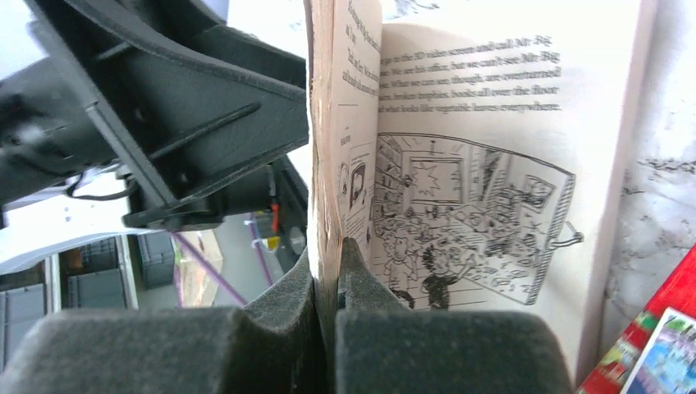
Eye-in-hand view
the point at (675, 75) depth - 13 cm
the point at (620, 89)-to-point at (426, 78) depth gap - 6 cm
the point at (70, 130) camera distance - 17 cm
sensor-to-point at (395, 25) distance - 21 cm
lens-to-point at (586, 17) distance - 15 cm
